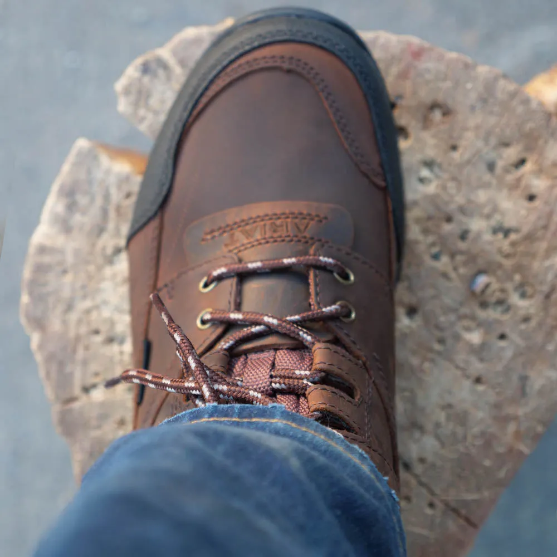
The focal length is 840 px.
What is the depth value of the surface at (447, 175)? approx. 16.0 inches
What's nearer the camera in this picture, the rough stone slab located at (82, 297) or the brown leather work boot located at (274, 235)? the brown leather work boot
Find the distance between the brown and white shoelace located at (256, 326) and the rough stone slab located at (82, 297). approx. 4.9 inches
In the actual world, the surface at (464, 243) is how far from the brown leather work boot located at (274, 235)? approx. 4.0 inches
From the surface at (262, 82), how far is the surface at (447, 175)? approx. 3.9 inches
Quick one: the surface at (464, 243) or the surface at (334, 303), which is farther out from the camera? the surface at (464, 243)
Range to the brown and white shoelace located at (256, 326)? approx. 13.4 inches
